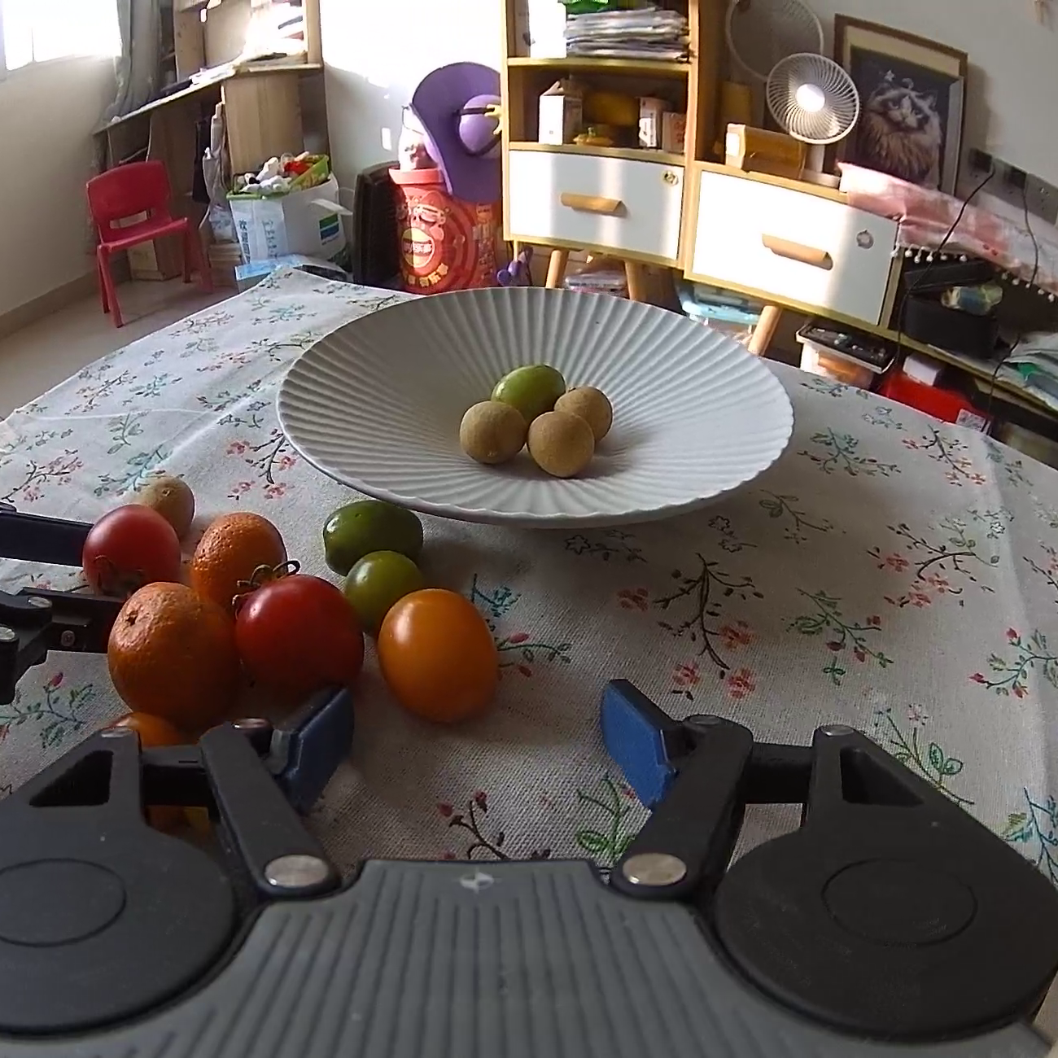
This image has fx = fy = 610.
Say the depth of the red chair at (137, 220). In centimeters, please.
The red chair at (137, 220) sits about 159 cm away.

Is the breadth of the orange-yellow tomato at (439, 656) smaller than 5.4 cm? Answer yes or no.
Yes

Camera-wise, the green fruit at (528, 391) or the small red tomato at (300, 631), which is closer?
It's the small red tomato.

What is the direct line distance between the red chair at (137, 220) and the orange-yellow tomato at (439, 656), in centimeters?
Just about 215 cm.

